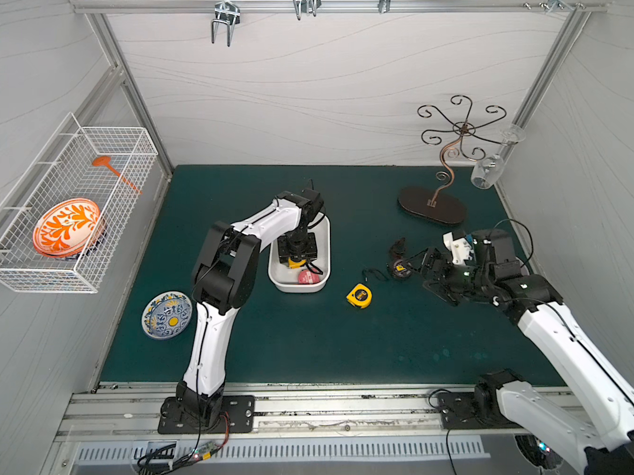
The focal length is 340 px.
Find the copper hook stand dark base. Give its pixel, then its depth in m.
(440, 203), 1.110 m
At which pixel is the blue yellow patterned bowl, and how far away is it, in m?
(169, 312), 0.884 m
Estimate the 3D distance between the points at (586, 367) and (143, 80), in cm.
115.9
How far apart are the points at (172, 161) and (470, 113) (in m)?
0.986
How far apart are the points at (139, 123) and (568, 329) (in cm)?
116.1
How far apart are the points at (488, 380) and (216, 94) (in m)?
0.998
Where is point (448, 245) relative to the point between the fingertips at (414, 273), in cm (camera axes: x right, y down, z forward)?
6.7, -6.8, -3.1
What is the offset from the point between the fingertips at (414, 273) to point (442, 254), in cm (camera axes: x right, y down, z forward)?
3.4, -5.7, -8.2
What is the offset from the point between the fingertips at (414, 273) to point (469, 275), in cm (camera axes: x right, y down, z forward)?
7.0, -2.3, -12.7
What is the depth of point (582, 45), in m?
0.895
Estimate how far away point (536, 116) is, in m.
1.062
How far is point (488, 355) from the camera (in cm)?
83.1
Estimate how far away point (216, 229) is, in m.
0.586
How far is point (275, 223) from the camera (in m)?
0.658
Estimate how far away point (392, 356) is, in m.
0.830
